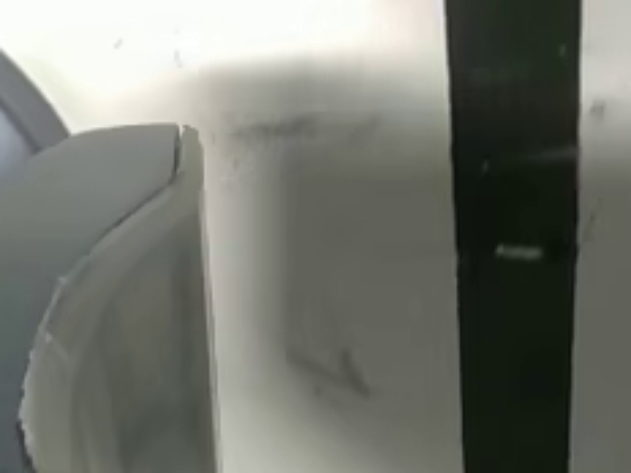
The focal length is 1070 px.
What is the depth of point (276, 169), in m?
0.185
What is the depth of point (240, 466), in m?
0.226
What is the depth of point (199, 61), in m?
0.178
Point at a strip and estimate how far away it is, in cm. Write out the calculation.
Position in the image: (515, 129)
Edge pixels: (452, 135), (577, 135)
Apparent size = 577 − 452 = 125 px
Physical size ≈ 1.9 cm
Distance = focal length × physical size / apparent size = 1070 × 1.9 / 125 = 16.3 cm
